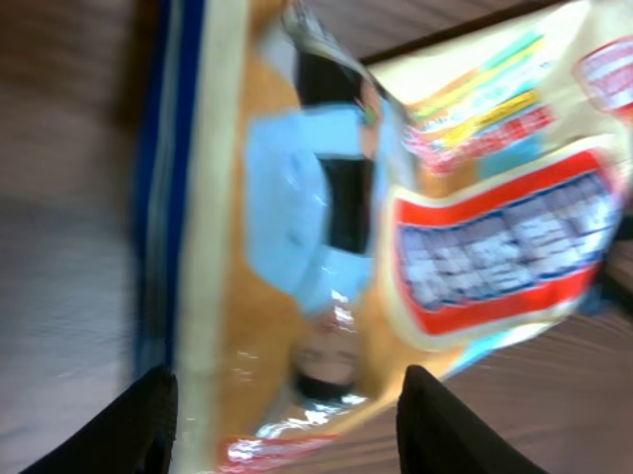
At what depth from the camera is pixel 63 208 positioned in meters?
0.126

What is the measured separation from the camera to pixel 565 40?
0.165 metres

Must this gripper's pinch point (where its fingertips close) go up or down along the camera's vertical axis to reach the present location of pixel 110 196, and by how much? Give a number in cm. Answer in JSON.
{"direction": "up", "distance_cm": 4.7}

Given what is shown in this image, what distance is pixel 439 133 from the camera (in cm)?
15.8

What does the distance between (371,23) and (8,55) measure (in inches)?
4.22

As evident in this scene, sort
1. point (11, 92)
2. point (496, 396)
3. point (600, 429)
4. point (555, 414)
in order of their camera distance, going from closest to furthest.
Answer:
point (11, 92) → point (496, 396) → point (555, 414) → point (600, 429)

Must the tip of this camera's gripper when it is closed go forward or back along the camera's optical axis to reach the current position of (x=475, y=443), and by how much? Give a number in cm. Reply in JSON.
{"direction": "back", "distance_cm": 3.1}

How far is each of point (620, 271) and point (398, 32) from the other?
220mm

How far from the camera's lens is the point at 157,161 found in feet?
0.429

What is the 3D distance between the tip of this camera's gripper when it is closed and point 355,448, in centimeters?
17.6

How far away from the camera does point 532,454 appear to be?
1.125ft

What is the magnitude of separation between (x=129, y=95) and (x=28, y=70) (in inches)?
1.03

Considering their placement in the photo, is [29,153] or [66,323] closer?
[29,153]

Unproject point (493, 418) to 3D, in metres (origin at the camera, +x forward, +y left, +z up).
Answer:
(0.292, -0.117, -0.120)

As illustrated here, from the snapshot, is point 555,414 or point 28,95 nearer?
point 28,95

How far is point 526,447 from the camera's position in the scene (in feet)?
1.095

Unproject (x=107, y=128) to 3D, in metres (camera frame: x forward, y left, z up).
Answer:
(0.122, 0.062, 0.032)

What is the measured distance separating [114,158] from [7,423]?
11.0cm

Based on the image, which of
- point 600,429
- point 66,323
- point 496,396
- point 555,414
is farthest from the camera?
point 600,429

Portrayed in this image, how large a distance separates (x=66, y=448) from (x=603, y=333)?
13.09 inches

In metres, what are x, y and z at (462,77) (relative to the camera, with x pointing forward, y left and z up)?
(0.156, -0.051, 0.057)

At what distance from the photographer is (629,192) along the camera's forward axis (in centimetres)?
23.9

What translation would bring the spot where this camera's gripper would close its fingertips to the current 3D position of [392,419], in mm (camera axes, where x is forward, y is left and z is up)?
(-11, -23, -1)

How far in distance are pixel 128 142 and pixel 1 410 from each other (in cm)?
11.0

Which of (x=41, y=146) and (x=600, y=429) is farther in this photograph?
(x=600, y=429)

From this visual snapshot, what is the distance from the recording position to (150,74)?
0.121 metres

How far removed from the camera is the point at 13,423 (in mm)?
150
